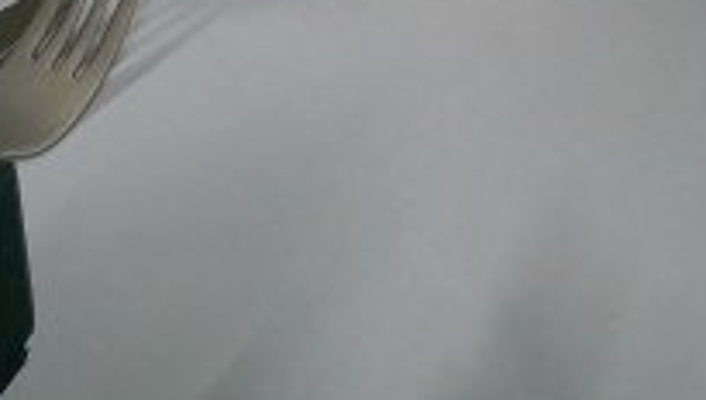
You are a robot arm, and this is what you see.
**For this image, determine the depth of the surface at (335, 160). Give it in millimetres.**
roughly 166 millimetres

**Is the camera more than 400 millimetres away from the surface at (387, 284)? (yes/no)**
no

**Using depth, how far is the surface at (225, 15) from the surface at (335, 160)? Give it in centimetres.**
roughly 5.2 centimetres

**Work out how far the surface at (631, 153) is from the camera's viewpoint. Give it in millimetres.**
roughly 178 millimetres

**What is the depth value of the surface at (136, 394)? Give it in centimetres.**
roughly 13.3 centimetres

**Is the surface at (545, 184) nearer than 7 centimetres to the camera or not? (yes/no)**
no

